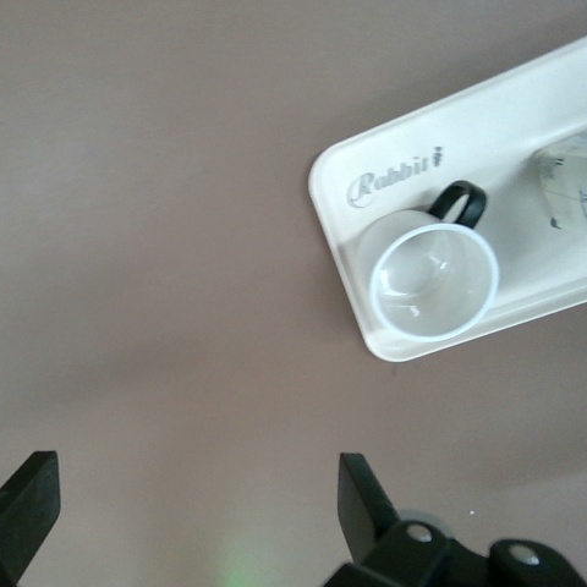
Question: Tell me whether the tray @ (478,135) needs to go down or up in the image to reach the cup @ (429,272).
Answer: down

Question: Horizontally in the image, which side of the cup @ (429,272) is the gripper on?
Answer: left

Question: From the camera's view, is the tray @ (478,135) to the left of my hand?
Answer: no

